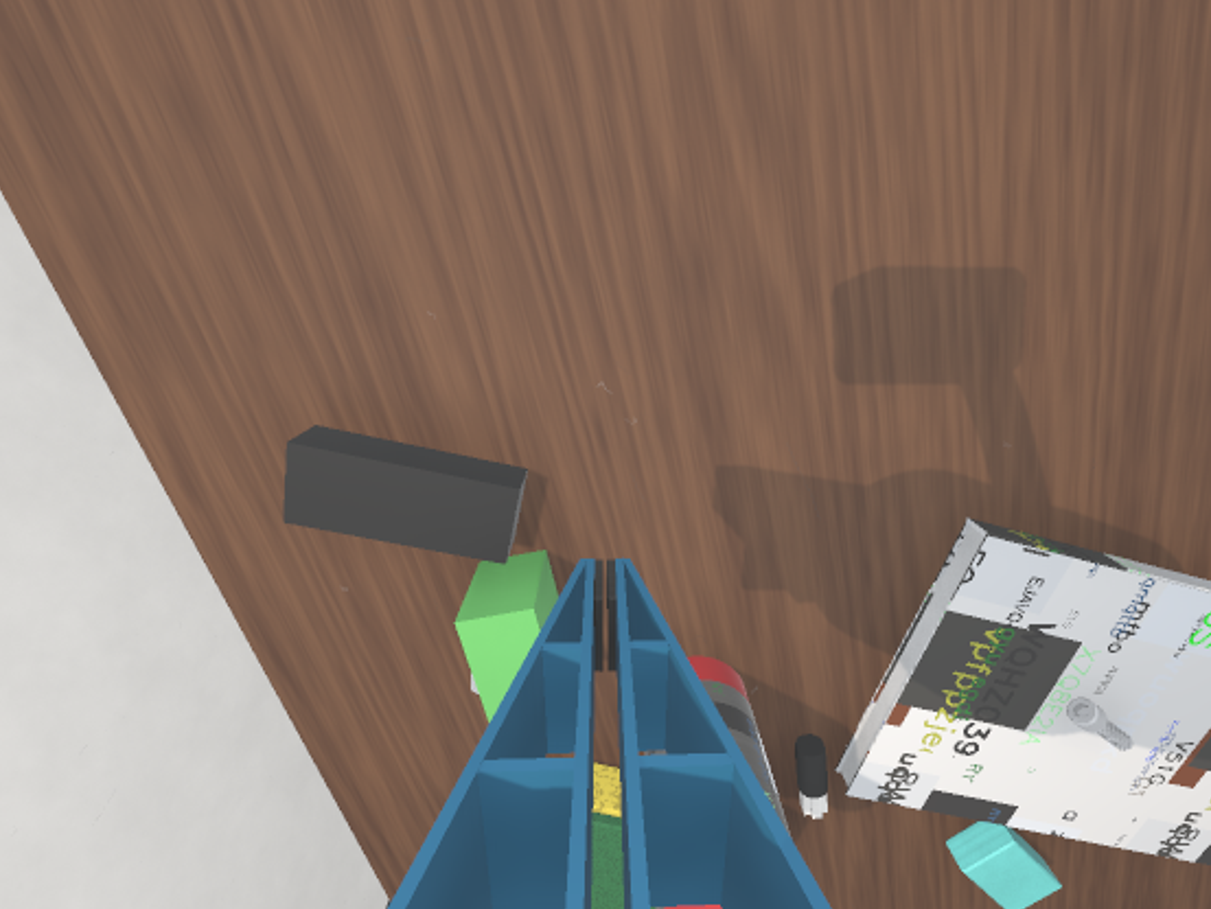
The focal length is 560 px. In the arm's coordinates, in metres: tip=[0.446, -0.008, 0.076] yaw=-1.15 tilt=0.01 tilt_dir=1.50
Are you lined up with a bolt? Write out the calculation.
Bolt: at (1096, 721)
Going straight down, the gripper lands at: (606, 436)
Error right in the image ≈ 0.211 m
Error up in the image ≈ -0.122 m
Image right, in the arm's axes = (cos(yaw), sin(yaw)) = (cos(-1.15), sin(-1.15)) = (0.408, -0.913)
Image up, in the arm's axes = (-sin(yaw), cos(yaw)) = (0.913, 0.408)
Move = error right * image right + error up * image up = 0.211 * (0.408, -0.913) + (-0.122) * (0.913, 0.408) = (-0.025, -0.242) m
New position = tip + move = (0.446, -0.008) + (-0.025, -0.242) = (0.421, -0.250) m
Distance to move = sqrt((-0.025)^2 + (-0.242)^2) = 0.243 m
Lined up (within 0.02 m)? 0.243 >= 0.02, so no
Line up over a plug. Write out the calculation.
Plug: at (811, 774)
Going straight down, the gripper lands at: (606, 436)
Error right in the image ≈ 0.096 m
Error up in the image ≈ -0.165 m
Image right, in the arm's axes = (cos(yaw), sin(yaw)) = (cos(-1.15), sin(-1.15)) = (0.408, -0.913)
Image up, in the arm's axes = (-sin(yaw), cos(yaw)) = (0.913, 0.408)
Move = error right * image right + error up * image up = 0.096 * (0.408, -0.913) + (-0.165) * (0.913, 0.408) = (-0.111, -0.155) m
New position = tip + move = (0.446, -0.008) + (-0.111, -0.155) = (0.335, -0.163) m
Distance to move = sqrt((-0.111)^2 + (-0.155)^2) = 0.191 m
Lined up already (within 0.02 m)? 0.191 >= 0.02, so no
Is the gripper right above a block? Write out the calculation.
Block: at (504, 620)
Going straight down, the gripper lands at: (606, 436)
Error right in the image ≈ -0.037 m
Error up in the image ≈ -0.056 m
Image right, in the arm's axes = (cos(yaw), sin(yaw)) = (cos(-1.15), sin(-1.15)) = (0.408, -0.913)
Image up, in the arm's axes = (-sin(yaw), cos(yaw)) = (0.913, 0.408)
Move = error right * image right + error up * image up = -0.037 * (0.408, -0.913) + (-0.056) * (0.913, 0.408) = (-0.066, 0.011) m
New position = tip + move = (0.446, -0.008) + (-0.066, 0.011) = (0.380, 0.003) m
Distance to move = sqrt((-0.066)^2 + 0.011^2) = 0.067 m
Lined up (within 0.02 m)? 0.067 >= 0.02, so no
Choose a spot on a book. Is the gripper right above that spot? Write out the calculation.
Book: at (1117, 647)
Going straight down, the gripper lands at: (606, 436)
Error right in the image ≈ 0.223 m
Error up in the image ≈ -0.092 m
Image right, in the arm's axes = (cos(yaw), sin(yaw)) = (cos(-1.15), sin(-1.15)) = (0.408, -0.913)
Image up, in the arm's axes = (-sin(yaw), cos(yaw)) = (0.913, 0.408)
Move = error right * image right + error up * image up = 0.223 * (0.408, -0.913) + (-0.092) * (0.913, 0.408) = (0.007, -0.241) m
New position = tip + move = (0.446, -0.008) + (0.007, -0.241) = (0.453, -0.249) m
Distance to move = sqrt(0.007^2 + (-0.241)^2) = 0.241 m
Lined up (within 0.02 m)? 0.241 >= 0.02, so no
